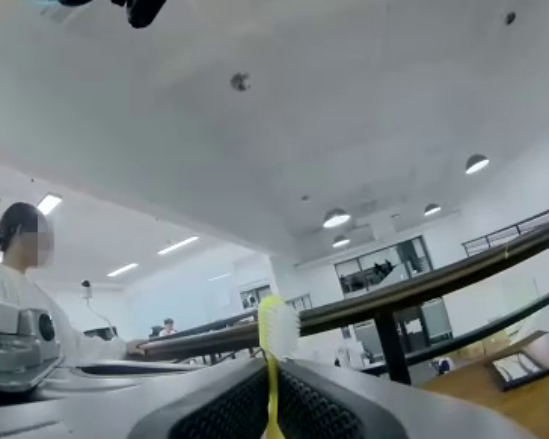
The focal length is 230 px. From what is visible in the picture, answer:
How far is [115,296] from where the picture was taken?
18.338ft

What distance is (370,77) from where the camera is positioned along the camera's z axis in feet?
9.41

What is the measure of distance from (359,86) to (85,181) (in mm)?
3449

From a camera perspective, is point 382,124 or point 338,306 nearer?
point 338,306

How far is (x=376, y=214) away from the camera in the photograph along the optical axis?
629.3 centimetres

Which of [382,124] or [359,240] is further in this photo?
[359,240]

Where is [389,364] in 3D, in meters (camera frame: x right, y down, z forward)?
(0.337, 0.412, 0.540)

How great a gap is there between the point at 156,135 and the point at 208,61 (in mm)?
965

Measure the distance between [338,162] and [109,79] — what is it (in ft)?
13.08

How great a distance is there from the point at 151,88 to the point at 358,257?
697.1cm

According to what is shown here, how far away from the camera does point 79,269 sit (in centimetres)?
480.0

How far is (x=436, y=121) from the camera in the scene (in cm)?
389.5

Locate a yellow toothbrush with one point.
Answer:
(275,359)

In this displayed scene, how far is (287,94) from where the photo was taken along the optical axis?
9.418 feet

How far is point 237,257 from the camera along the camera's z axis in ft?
18.84

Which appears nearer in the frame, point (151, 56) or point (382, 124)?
point (151, 56)

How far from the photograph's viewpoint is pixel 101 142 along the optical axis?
157.6cm

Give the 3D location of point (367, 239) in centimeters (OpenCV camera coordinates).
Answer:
(292.2, 58.6, 686.4)
